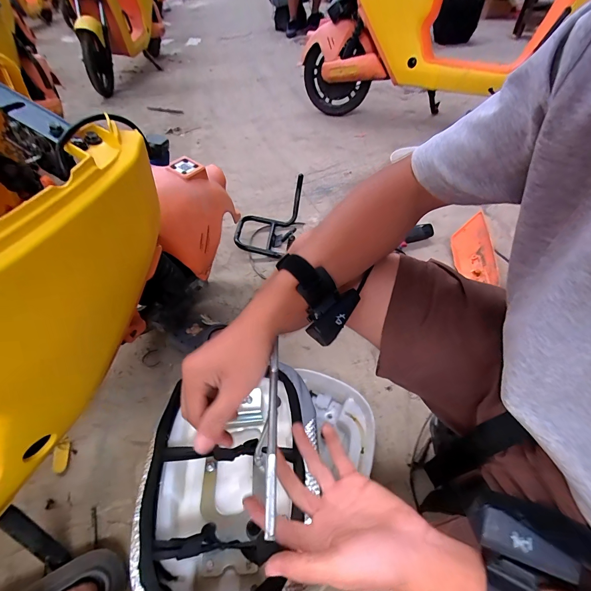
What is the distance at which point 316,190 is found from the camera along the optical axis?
1.33 meters

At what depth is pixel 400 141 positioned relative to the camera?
1.80m

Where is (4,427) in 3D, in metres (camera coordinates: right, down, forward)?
(-0.361, 0.164, 0.384)

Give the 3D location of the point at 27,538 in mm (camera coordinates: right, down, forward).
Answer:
(-424, 384, 491)

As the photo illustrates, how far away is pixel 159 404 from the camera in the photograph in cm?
71.0

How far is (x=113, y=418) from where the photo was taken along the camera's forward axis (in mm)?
687

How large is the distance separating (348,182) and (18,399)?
1318 mm

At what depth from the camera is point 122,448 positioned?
25.38 inches

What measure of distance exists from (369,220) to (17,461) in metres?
0.56

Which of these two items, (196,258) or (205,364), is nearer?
(205,364)

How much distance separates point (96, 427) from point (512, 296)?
796mm

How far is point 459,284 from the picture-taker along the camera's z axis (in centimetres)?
37.8

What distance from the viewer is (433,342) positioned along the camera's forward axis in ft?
1.21

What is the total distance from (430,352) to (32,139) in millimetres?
503

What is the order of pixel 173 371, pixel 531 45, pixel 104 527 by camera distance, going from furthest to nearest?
pixel 531 45
pixel 173 371
pixel 104 527

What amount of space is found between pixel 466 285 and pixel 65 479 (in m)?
0.80

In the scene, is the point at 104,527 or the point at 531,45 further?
the point at 531,45

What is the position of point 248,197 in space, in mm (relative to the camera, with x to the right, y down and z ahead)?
(-203, -420, 1334)

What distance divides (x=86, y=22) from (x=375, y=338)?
2803 millimetres

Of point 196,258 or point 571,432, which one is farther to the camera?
point 196,258

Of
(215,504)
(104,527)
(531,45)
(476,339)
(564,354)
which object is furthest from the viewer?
(531,45)

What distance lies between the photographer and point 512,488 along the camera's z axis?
31.9 centimetres

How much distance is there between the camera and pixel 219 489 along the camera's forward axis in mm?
489
